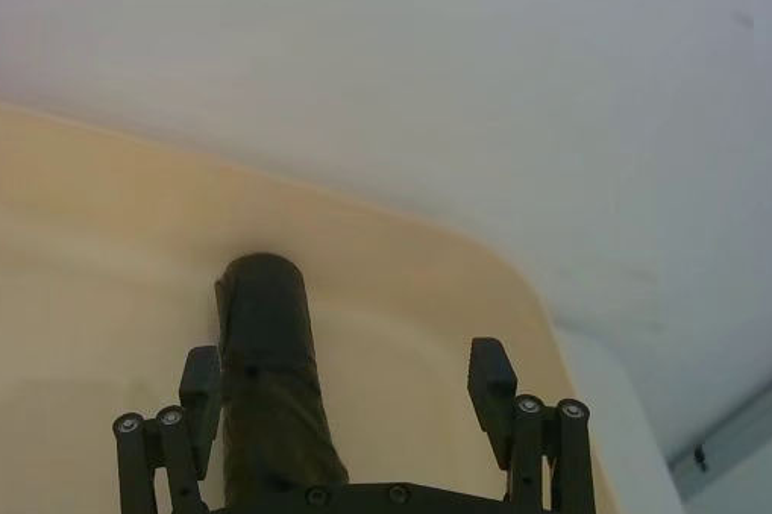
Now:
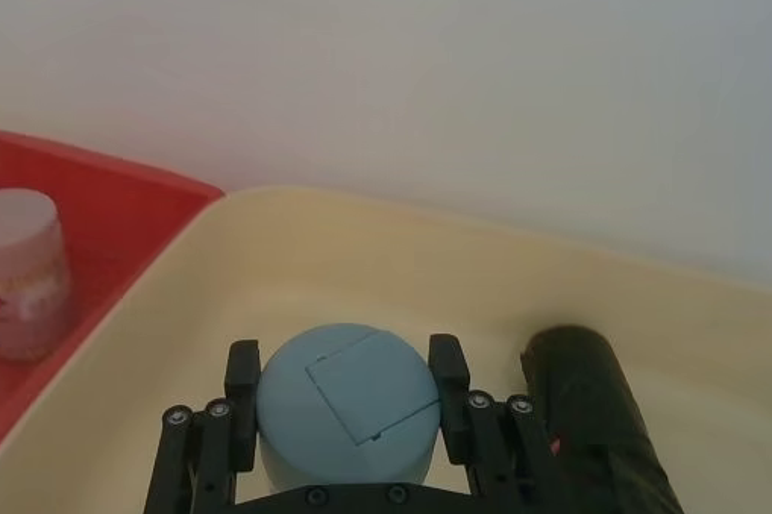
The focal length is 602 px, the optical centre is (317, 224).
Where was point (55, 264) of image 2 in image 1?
out of view
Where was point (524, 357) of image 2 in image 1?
[217, 285]
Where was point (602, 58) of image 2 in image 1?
out of view
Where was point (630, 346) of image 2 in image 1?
[321, 272]
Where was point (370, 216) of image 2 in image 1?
[59, 140]
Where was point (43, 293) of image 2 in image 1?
out of view
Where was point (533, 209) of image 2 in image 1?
[242, 140]
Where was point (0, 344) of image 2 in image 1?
out of view
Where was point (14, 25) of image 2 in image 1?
out of view
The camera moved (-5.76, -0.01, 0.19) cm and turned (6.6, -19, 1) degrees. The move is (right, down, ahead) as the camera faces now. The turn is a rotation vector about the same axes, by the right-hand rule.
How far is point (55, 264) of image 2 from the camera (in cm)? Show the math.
Match in image 1: out of view, so can't triangulate
Depth by eye ≈ 29.9 cm
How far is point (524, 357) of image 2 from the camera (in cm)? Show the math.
Match in image 1: (217, 285)
Lens distortion: small
Without the rotation = (217, 285) rotated by (-6.6, 19, -1) degrees = (420, 357)
Shift in x = 420 - 524 = -104 px
Pixels from centre = 420 - 317 = 103 px
Depth = (focal length × move right - pixels from centre × move ahead) / shift = (602 × (-5.76) - 103 × 0.19) / (-104) = (-3467.52 - 19.57) / (-104) = -3487.09 / (-104) = 33.5 cm
